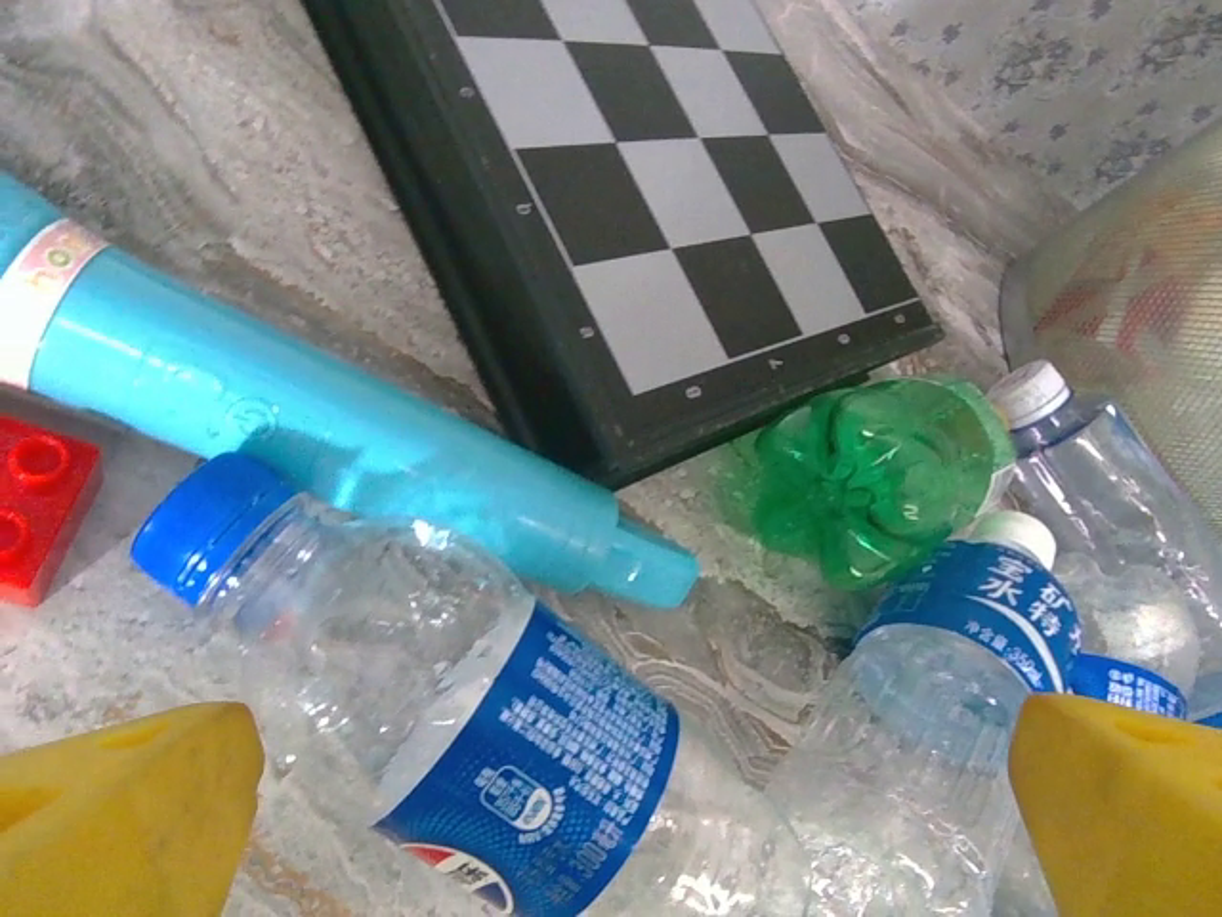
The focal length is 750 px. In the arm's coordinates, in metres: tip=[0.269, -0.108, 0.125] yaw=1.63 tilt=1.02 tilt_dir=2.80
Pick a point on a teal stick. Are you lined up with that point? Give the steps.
Teal stick: pixel (344, 430)
Where the gripper would land if it went straight down: (460, 767)
Offset right in the picture ≈ -0.028 m
Offset up in the picture ≈ 0.070 m
Picture right, in the arm's axes = (cos(yaw), sin(yaw)) = (cos(1.63), sin(1.63)) = (-0.059, 0.998)
Picture up, in the arm's axes = (-sin(yaw), cos(yaw)) = (-0.998, -0.059)
Move = offset right · picture right + offset up · picture up = -0.028 · (-0.059, 0.998) + 0.070 · (-0.998, -0.059) = (-0.068, -0.032) m
Target = tip + move = (0.269, -0.108) + (-0.068, -0.032) = (0.201, -0.140) m
Length of the move = √((-0.068)² + (-0.032)²) = 0.075 m
Lined up (within 0.02 m)? 0.075 ≥ 0.02, so no
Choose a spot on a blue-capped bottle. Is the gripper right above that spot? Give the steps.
Blue-capped bottle: pixel (459, 688)
Where the gripper would land if it went straight down: (460, 767)
Offset right in the picture ≈ -0.002 m
Offset up in the picture ≈ 0.013 m
Picture right, in the arm's axes = (cos(yaw), sin(yaw)) = (cos(1.63), sin(1.63)) = (-0.059, 0.998)
Picture up, in the arm's axes = (-sin(yaw), cos(yaw)) = (-0.998, -0.059)
Move = offset right · picture right + offset up · picture up = -0.002 · (-0.059, 0.998) + 0.013 · (-0.998, -0.059) = (-0.013, -0.003) m
Target = tip + move = (0.269, -0.108) + (-0.013, -0.003) = (0.256, -0.111) m
Length of the move = √((-0.013)² + (-0.003)²) = 0.013 m
Lined up (within 0.02 m)? 0.013 < 0.02, so yes
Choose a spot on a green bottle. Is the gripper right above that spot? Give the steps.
Green bottle: pixel (879, 469)
Where the gripper would land if it went straight down: (460, 767)
Offset right in the picture ≈ 0.111 m
Offset up in the picture ≈ 0.083 m
Picture right, in the arm's axes = (cos(yaw), sin(yaw)) = (cos(1.63), sin(1.63)) = (-0.059, 0.998)
Picture up, in the arm's axes = (-sin(yaw), cos(yaw)) = (-0.998, -0.059)
Move = offset right · picture right + offset up · picture up = 0.111 · (-0.059, 0.998) + 0.083 · (-0.998, -0.059) = (-0.089, 0.106) m
Target = tip + move = (0.269, -0.108) + (-0.089, 0.106) = (0.180, -0.002) m
Length of the move = √((-0.089)² + 0.106²) = 0.138 m
Lined up (within 0.02 m)? 0.138 ≥ 0.02, so no
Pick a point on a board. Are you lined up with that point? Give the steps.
Board: pixel (629, 193)
Where the gripper would land if it went straight down: (460, 767)
Offset right in the picture ≈ 0.040 m
Offset up in the picture ≈ 0.167 m
Picture right, in the arm's axes = (cos(yaw), sin(yaw)) = (cos(1.63), sin(1.63)) = (-0.059, 0.998)
Picture up, in the arm's axes = (-sin(yaw), cos(yaw)) = (-0.998, -0.059)
Move = offset right · picture right + offset up · picture up = 0.040 · (-0.059, 0.998) + 0.167 · (-0.998, -0.059) = (-0.169, 0.030) m
Target = tip + move = (0.269, -0.108) + (-0.169, 0.030) = (0.100, -0.078) m
Length of the move = √((-0.169)² + 0.030²) = 0.172 m
Lined up (within 0.02 m)? 0.172 ≥ 0.02, so no
